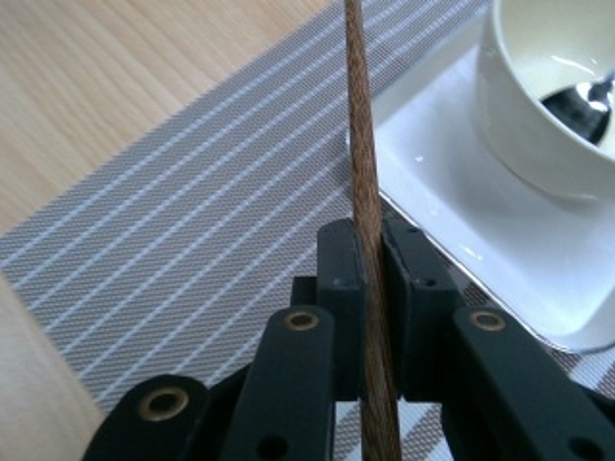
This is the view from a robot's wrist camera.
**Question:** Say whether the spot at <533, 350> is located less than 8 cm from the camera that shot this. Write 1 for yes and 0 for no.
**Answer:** 1

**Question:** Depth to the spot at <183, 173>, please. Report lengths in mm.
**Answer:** 209 mm

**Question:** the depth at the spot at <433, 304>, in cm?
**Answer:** 7.5 cm

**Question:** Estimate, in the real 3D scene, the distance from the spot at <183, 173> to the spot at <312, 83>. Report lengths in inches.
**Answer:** 3.3 in

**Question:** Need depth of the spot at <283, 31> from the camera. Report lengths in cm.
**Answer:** 23.9 cm

